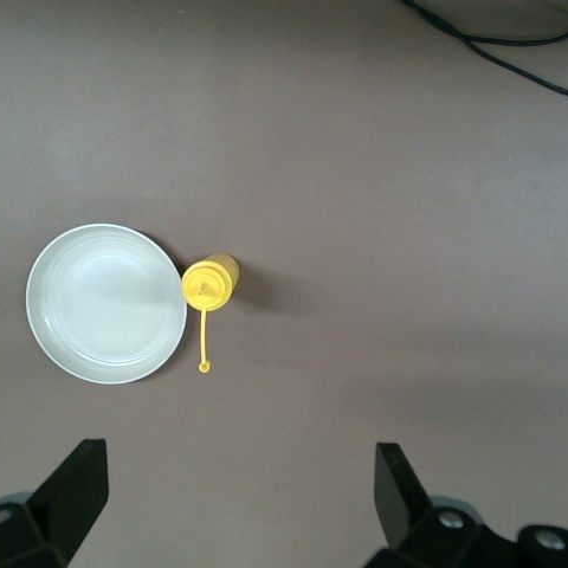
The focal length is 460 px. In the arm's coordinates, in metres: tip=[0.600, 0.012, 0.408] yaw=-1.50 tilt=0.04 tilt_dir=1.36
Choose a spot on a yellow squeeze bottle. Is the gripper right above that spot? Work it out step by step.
Yellow squeeze bottle: at (210, 278)
Going straight down, the gripper lands at: (278, 300)
Offset right in the picture ≈ -0.057 m
Offset up in the picture ≈ 0.041 m
Picture right, in the arm's axes = (cos(yaw), sin(yaw)) = (cos(-1.50), sin(-1.50)) = (0.071, -0.997)
Picture up, in the arm's axes = (-sin(yaw), cos(yaw)) = (0.997, 0.071)
Move = offset right × picture right + offset up × picture up = -0.057 × (0.071, -0.997) + 0.041 × (0.997, 0.071) = (0.037, 0.060) m
Goal = tip + move = (0.600, 0.012) + (0.037, 0.060) = (0.637, 0.072) m
Distance to move = √(0.037² + 0.060²) = 0.070 m
Lined up (within 0.02 m)? 0.070 ≥ 0.02, so no
